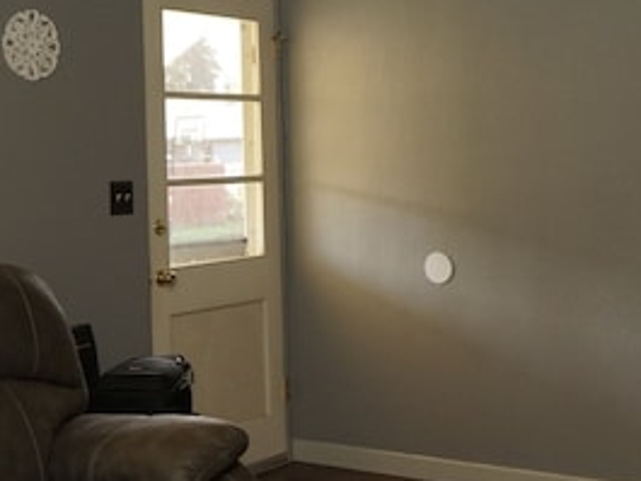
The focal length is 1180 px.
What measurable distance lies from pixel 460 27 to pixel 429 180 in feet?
2.18

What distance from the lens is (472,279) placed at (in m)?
4.96

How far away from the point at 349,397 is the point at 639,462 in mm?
1364

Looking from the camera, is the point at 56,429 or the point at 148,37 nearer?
the point at 56,429

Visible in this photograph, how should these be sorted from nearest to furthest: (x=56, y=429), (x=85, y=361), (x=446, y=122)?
(x=56, y=429) < (x=85, y=361) < (x=446, y=122)

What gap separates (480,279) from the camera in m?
4.94

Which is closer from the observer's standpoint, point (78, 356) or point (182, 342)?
point (78, 356)

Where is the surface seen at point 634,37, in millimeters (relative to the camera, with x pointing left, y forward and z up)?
(-1221, 4480, 789)

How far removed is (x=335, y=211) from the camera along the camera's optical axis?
534 centimetres

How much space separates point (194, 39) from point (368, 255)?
1.21 m

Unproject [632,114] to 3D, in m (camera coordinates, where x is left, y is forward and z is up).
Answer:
(-1.22, 4.51, 0.49)

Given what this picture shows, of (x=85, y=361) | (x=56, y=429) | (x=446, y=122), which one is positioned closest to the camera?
(x=56, y=429)

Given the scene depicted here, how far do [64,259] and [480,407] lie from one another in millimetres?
1823

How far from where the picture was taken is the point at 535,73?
473 centimetres

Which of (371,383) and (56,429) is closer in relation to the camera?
(56,429)

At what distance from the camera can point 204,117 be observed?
5061 millimetres

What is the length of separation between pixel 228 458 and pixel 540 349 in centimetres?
200

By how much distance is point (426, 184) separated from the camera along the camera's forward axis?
5.06 meters

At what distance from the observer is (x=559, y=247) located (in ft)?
15.5

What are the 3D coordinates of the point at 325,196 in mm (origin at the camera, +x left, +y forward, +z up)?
(-24, 5368, 199)

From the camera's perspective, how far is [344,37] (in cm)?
524

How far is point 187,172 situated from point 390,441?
4.88 ft

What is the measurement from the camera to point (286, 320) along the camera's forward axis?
5496 mm
